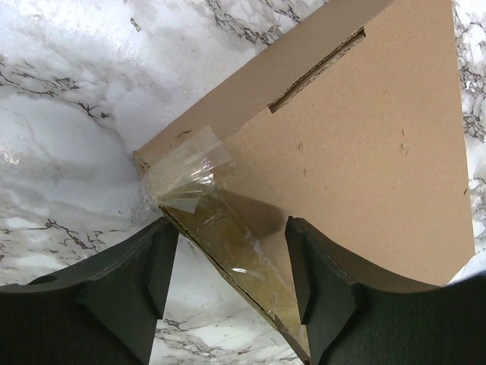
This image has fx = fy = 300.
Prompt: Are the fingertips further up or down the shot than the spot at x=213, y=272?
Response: Up.

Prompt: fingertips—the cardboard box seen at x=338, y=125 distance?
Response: 72 mm.

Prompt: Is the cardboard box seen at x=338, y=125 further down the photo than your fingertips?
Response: No.

